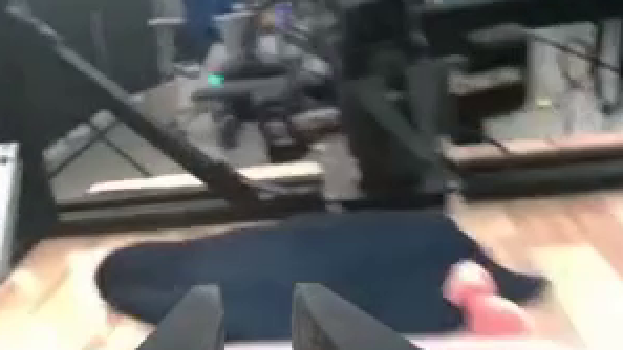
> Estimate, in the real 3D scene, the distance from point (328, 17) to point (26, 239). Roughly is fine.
It comes to 38 cm.
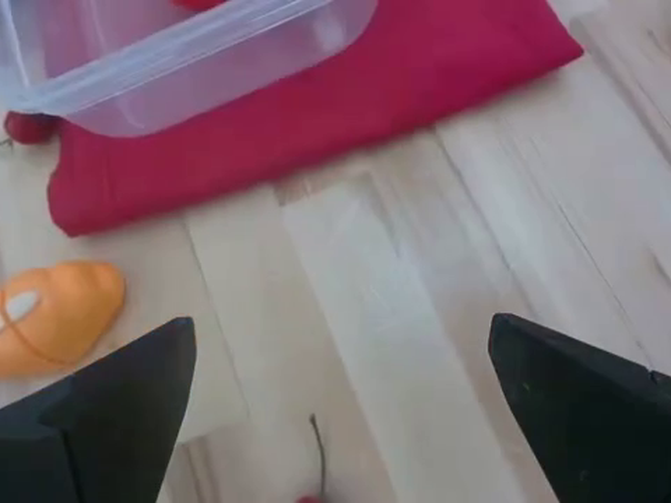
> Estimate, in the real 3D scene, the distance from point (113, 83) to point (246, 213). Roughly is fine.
It comes to 8 cm.
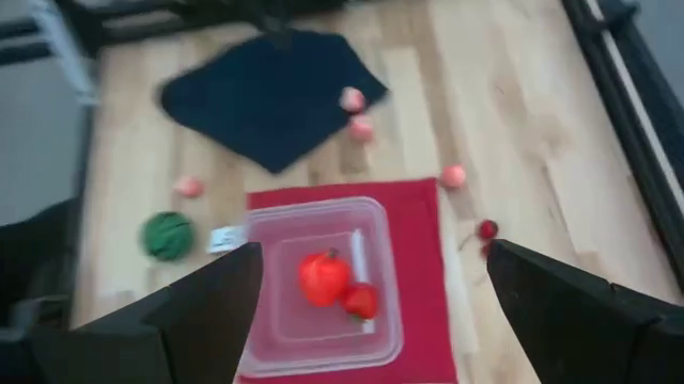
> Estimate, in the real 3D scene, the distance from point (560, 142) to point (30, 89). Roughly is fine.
It comes to 79 cm.
